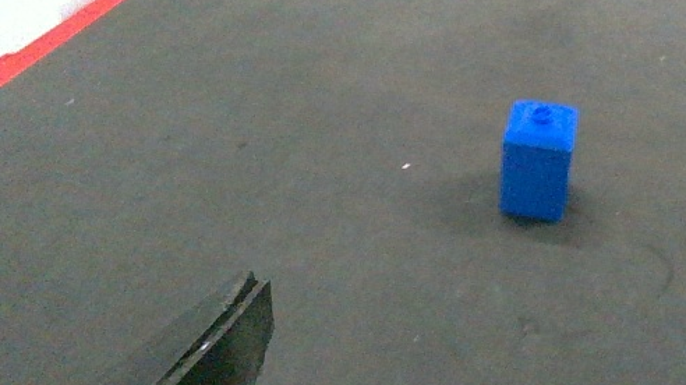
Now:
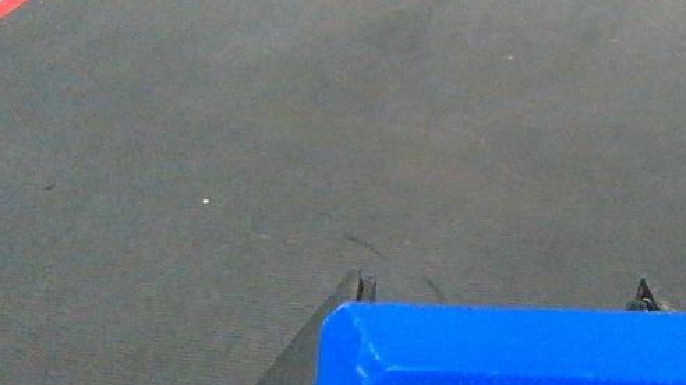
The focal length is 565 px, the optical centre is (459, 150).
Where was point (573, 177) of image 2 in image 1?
out of view
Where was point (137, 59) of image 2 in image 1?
[289, 35]
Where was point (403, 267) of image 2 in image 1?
[623, 233]
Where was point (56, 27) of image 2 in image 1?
[195, 2]
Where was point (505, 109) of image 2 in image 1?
[672, 103]
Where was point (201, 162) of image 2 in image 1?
[389, 131]
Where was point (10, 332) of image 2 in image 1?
[250, 271]
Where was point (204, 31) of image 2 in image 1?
[348, 15]
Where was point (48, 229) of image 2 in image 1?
[254, 182]
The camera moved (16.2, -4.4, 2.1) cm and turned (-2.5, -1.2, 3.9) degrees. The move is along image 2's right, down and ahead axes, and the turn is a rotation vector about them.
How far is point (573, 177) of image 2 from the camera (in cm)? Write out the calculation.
In image 1: out of view, so can't triangulate
Depth ≈ 41.8 cm
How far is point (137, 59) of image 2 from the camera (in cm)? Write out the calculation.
In image 1: (289, 35)
Lens distortion: small
With the camera's turn undone = (289, 35) rotated by (2.5, 1.2, -3.9) degrees = (292, 21)
Disparity in x = 292 − 137 = 155 px
Pixels from centre = 292 − 459 = -167 px
Depth = (focal length × move right − pixels from centre × move ahead) / disparity = (565 × 16.2 − (-167) × 2.1) / 155 = (9153 − (-350.7)) / 155 = 9503.7 / 155 = 61.3 cm
